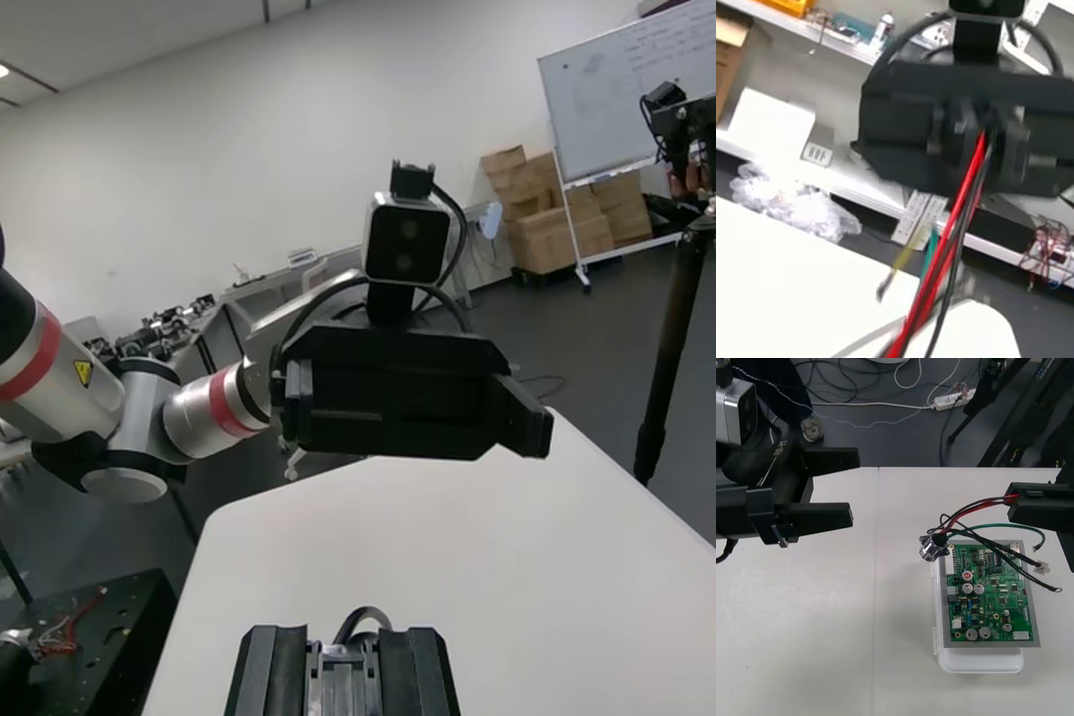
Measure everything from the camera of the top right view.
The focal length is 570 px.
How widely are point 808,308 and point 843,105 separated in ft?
6.74

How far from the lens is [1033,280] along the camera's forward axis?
3016 mm

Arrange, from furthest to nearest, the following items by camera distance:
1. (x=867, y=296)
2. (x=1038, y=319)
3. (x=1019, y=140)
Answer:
(x=1038, y=319), (x=867, y=296), (x=1019, y=140)

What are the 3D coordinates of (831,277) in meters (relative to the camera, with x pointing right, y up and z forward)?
(-0.106, -0.164, 0.972)

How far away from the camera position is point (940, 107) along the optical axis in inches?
11.19

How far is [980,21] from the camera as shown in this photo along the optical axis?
30.6cm

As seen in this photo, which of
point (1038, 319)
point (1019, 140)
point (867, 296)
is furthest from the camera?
point (1038, 319)

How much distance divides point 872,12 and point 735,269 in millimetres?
2121

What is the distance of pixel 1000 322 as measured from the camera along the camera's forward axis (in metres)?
1.09

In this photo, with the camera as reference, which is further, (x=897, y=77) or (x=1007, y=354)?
(x=1007, y=354)

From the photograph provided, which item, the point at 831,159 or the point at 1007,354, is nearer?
the point at 1007,354

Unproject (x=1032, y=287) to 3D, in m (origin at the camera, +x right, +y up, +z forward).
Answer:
(0.709, -0.558, 2.979)

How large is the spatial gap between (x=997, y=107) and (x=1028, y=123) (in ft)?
0.07

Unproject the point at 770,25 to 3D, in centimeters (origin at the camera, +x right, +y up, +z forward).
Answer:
(-59.3, 73.4, 268.7)

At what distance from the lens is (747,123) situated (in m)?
2.57

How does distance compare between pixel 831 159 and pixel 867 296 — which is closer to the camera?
pixel 867 296

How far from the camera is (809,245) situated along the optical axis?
3.406 feet

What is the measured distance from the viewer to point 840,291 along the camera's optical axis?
94.2cm

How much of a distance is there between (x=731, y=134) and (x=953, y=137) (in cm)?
244.8

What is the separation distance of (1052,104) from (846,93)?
2.59 metres

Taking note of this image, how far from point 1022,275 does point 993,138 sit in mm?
2888

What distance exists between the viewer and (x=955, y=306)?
42.22 inches

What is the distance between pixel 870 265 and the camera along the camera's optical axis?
3.510 feet
